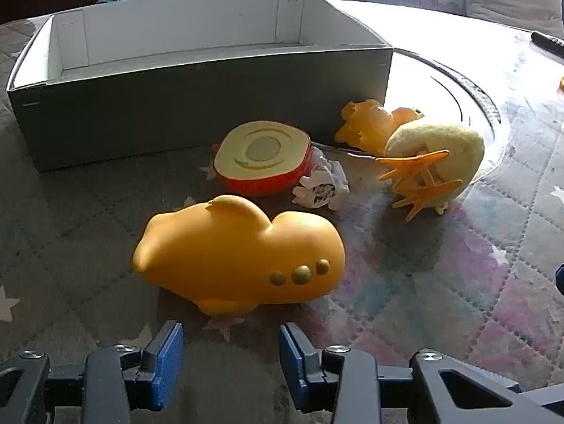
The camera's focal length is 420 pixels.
(1) To put the orange rubber duck at the small white wind-up toy, which way in the frame must it move? Answer with up or down.
Solution: down
(2) Give the horizontal direction the grey cardboard box at (194, 113) has to move in to be centred in the image.
Solution: right
(3) What horizontal direction, left or right, takes the yellow plush chick to the grey cardboard box at (194, 113) in this picture?
Solution: left
(4) is the orange toy submarine too wide for a gripper opening of 4.5 in?
Solution: No.
(5) Pick the yellow plush chick as your reference: is the small white wind-up toy to the left or to the right in the frame?
Solution: left
